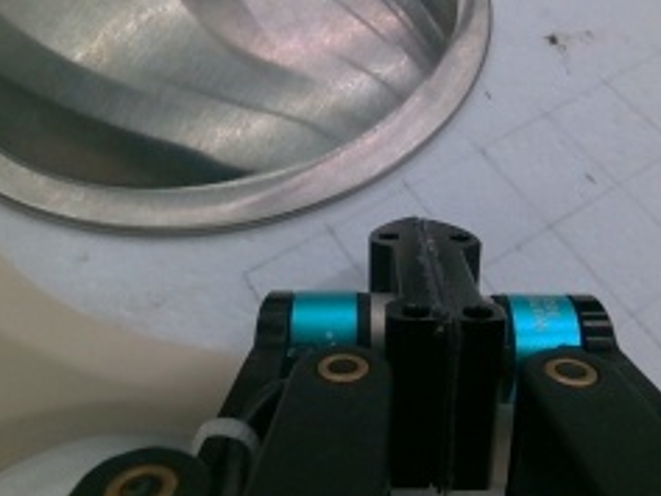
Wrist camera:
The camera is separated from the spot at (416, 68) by 14.3 cm.
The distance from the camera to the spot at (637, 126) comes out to 13.6 cm.
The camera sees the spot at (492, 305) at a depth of 7.5 cm.
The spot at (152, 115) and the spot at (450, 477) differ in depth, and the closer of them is the spot at (450, 477).
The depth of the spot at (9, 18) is 14.8 cm.
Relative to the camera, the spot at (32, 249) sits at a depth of 12.3 cm.
